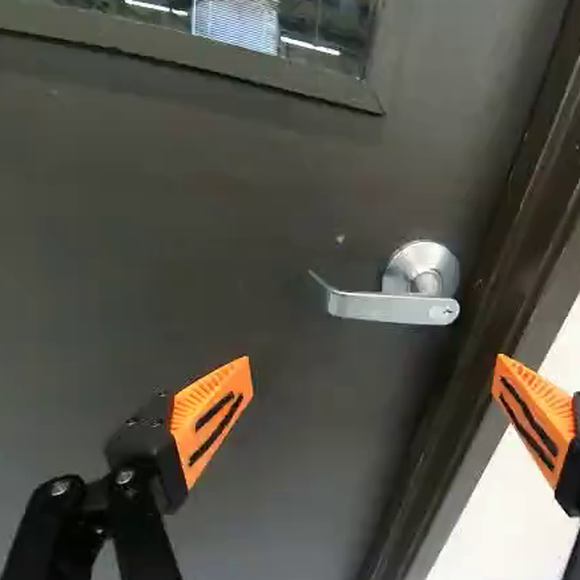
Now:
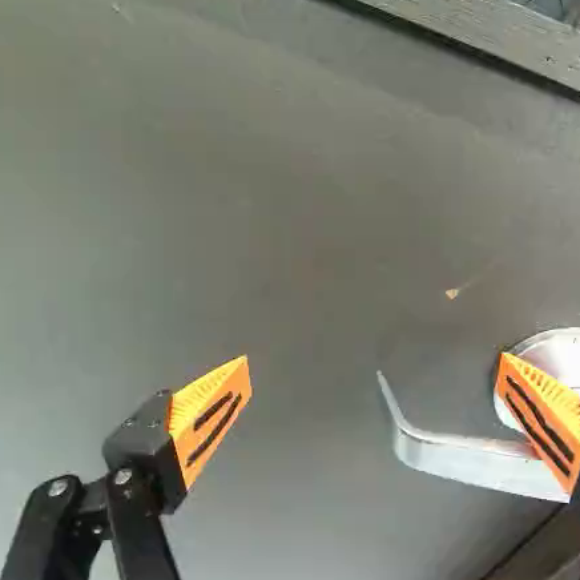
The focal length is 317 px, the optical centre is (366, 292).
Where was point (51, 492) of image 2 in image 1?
on the gripper
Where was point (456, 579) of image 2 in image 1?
[402, 431]
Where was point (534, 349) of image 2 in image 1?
[398, 262]
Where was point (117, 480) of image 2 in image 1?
on the gripper
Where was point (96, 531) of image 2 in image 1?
on the gripper
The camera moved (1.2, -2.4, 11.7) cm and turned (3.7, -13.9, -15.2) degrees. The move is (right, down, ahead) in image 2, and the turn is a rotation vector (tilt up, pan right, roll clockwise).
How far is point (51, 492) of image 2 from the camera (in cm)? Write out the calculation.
In image 1: it moves with the camera, so can't triangulate
Depth by eye ≈ 9.7 cm
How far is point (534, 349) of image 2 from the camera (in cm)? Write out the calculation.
In image 1: (398, 262)
Lens distortion: small
With the camera's turn undone = (398, 262) rotated by (-3.7, 13.9, 15.2) degrees = (483, 302)
Shift in x = 483 - 534 = -51 px
Pixels from centre = 483 - 366 = 117 px
Depth = (focal length * move right - pixels from centre * move ahead) / shift = (317 * 1.2 - 117 * 11.7) / (-51) = (380.4 - 1368.9) / (-51) = -988.5 / (-51) = 19.4 cm
